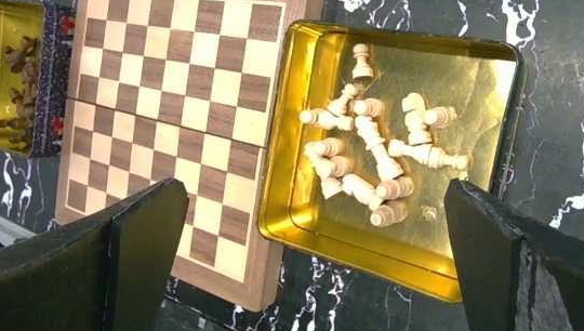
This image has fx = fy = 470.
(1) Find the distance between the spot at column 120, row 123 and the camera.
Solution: 49.2 centimetres
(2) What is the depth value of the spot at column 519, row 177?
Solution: 31.7 centimetres
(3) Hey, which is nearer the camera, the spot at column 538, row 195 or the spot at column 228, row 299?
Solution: the spot at column 538, row 195
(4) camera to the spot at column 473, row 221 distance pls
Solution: 11.6 centimetres
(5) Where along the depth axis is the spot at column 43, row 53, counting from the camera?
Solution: 50.8 centimetres
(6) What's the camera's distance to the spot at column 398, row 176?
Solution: 35.3 centimetres
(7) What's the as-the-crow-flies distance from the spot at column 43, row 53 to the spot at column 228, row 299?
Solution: 32.0 centimetres
